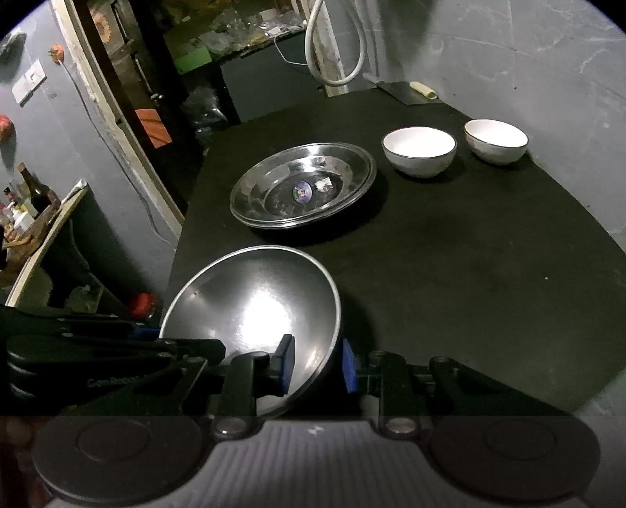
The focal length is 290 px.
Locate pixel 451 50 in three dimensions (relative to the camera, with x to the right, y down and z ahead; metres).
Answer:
(0.228, -0.376, 0.348)

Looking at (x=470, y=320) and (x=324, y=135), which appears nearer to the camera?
(x=470, y=320)

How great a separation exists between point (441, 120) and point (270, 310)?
0.418 m

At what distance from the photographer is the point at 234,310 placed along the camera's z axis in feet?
0.665

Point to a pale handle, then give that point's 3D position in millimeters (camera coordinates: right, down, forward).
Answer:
[424,90], at (217, -368, 478)

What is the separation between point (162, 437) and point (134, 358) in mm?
86

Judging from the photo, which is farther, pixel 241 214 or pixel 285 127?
pixel 285 127

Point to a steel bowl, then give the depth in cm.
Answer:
(254,304), 20.3 cm

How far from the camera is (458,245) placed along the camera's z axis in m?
0.236

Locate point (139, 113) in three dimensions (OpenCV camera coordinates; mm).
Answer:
(-1066, -946, 1307)

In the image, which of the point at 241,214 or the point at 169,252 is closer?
the point at 241,214

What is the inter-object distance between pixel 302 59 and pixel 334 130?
2.817 feet

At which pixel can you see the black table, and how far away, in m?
(450, 273), 0.220 m

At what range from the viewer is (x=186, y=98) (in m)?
1.552

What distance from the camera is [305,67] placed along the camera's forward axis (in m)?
1.020

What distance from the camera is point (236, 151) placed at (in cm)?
49.4

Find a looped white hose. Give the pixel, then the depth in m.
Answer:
(333, 50), 0.701 m

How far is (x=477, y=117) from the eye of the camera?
0.379 m

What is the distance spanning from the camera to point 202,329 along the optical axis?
0.191 metres

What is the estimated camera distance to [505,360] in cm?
16.3

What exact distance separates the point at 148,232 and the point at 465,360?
1.175 metres
